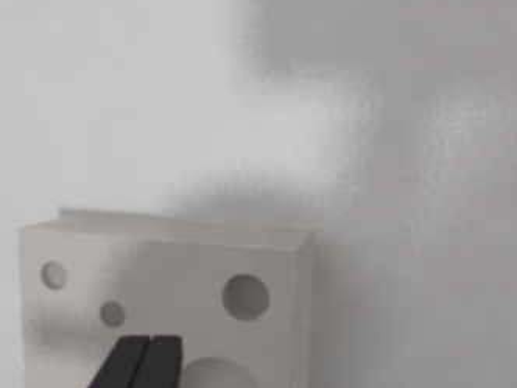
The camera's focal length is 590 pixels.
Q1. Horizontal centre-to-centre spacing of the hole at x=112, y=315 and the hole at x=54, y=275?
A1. 2.1 centimetres.

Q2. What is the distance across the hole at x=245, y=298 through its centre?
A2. 1.4 centimetres.

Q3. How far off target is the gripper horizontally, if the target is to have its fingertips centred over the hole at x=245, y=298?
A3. 0.9 centimetres.

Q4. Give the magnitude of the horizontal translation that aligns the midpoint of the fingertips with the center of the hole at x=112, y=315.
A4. 3.3 centimetres.

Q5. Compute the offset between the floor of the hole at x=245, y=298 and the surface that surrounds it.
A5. 0.7 centimetres.

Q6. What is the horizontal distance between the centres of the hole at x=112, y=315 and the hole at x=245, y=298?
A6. 4.2 centimetres.

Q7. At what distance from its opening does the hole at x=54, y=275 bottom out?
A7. 0.4 centimetres.

